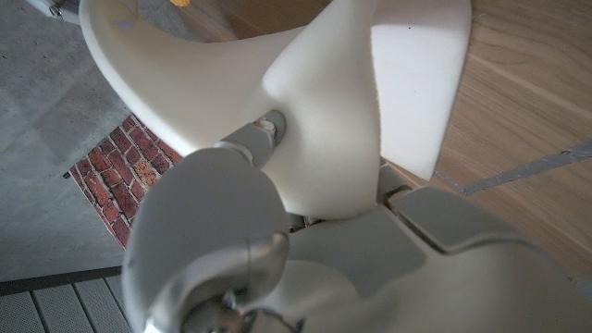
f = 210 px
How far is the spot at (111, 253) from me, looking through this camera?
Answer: 153.4 cm.
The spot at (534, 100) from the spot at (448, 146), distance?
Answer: 13.9 cm.
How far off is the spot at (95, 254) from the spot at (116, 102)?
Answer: 108.0 cm.
